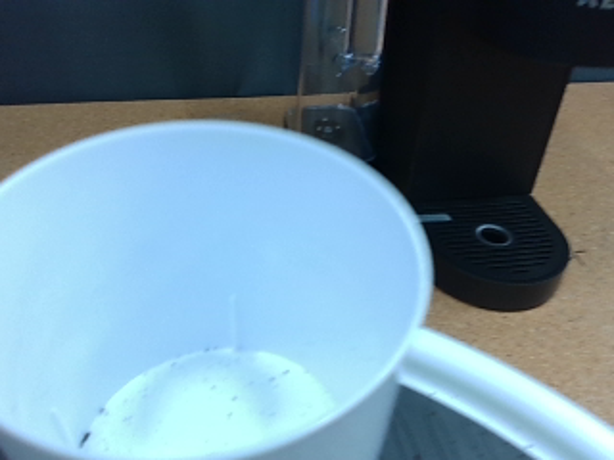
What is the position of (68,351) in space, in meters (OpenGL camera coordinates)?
(-0.052, -0.026, -0.124)

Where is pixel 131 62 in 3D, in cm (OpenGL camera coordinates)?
(-21.1, 19.1, -67.6)

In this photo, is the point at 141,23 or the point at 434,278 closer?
the point at 434,278

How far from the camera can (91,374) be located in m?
0.13

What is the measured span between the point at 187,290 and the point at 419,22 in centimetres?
35.8

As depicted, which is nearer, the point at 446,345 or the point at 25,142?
the point at 446,345

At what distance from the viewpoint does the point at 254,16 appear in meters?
0.68

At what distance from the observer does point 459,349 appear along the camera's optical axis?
16.8 centimetres

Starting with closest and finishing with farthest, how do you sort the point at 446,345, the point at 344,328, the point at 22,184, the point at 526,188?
the point at 22,184
the point at 344,328
the point at 446,345
the point at 526,188

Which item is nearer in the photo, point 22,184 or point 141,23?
point 22,184

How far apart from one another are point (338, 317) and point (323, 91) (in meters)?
0.41

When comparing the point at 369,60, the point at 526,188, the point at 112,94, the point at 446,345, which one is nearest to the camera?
the point at 446,345

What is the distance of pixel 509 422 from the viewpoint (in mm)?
159

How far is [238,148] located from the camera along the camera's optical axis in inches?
4.68

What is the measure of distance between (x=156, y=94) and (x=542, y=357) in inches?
20.28

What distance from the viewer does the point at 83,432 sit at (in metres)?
0.14

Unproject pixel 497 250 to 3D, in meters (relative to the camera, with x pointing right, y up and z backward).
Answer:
(0.143, -0.016, -0.463)

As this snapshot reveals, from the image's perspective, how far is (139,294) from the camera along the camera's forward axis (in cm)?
13.4

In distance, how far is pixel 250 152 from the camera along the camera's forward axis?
11.9 cm

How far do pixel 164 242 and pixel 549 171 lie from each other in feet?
1.86

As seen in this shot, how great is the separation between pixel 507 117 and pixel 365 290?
390 mm

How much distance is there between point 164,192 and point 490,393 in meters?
0.10

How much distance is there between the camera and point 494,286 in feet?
1.43
